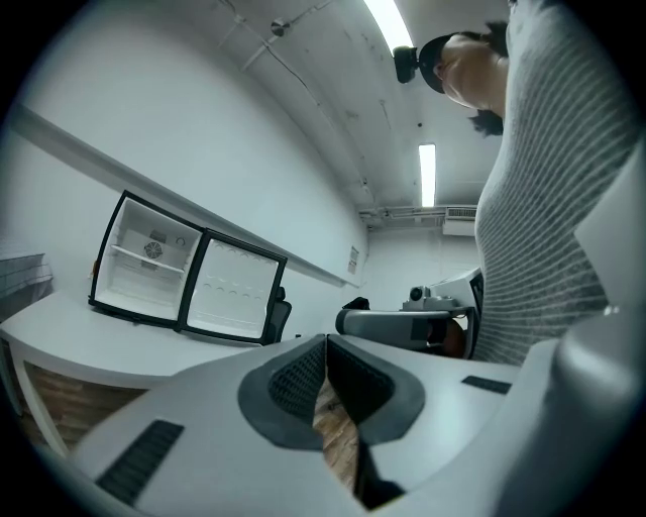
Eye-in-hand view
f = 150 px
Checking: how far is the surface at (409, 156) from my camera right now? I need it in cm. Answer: I'd estimate 189.5 cm.
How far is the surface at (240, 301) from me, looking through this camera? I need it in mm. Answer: Maybe 636 mm.
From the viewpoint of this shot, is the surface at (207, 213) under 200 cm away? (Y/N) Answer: Y.
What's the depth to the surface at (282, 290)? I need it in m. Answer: 1.504 m, roughly.
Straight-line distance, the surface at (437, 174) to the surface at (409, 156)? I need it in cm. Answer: About 62.9 cm.
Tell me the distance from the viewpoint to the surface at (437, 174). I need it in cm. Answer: Roughly 201.2 cm from the viewpoint.
